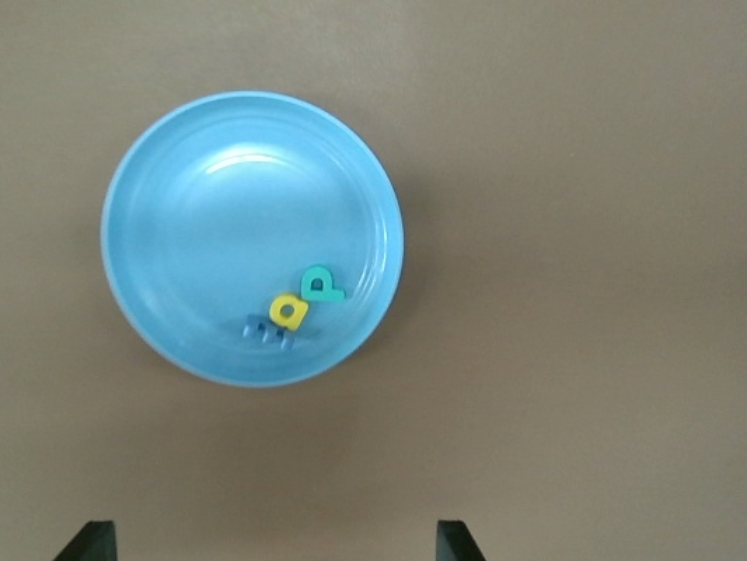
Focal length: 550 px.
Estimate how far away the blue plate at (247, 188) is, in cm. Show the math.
Actual size ≈ 19.6 cm
Opposite edges: (103, 239), (402, 239)
Size in pixels = 402 - 103 = 299 px
Distance from the camera = focal length * actual size / size in pixels = 550 * 19.6 / 299 = 36.1 cm
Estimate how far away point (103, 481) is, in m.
0.444
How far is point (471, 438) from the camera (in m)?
0.444
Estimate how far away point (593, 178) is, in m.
0.375
